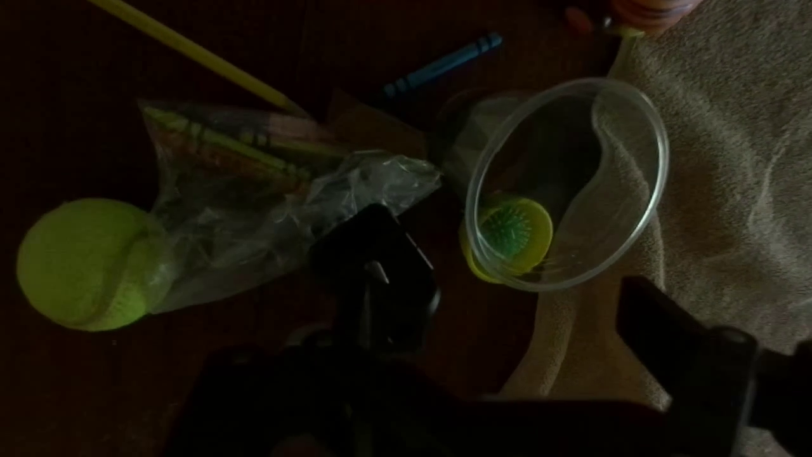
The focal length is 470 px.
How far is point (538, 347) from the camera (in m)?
0.379
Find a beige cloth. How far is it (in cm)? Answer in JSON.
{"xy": [723, 72], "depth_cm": 31.9}
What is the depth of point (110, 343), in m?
0.286
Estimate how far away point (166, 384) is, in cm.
31.0
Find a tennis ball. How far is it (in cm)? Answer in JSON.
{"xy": [94, 278], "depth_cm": 20.4}
